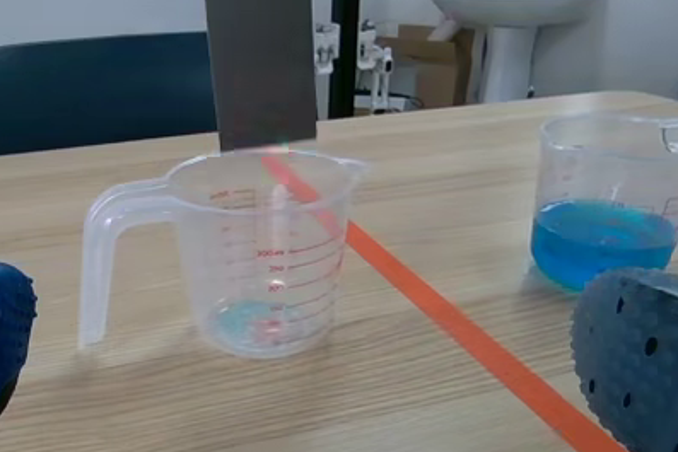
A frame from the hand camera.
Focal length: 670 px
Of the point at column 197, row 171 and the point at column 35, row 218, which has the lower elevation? The point at column 35, row 218
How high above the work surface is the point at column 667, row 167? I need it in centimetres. About 8.1 cm
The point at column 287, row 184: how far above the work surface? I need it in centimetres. About 7.2 cm
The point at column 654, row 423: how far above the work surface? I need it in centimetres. About 13.0 cm
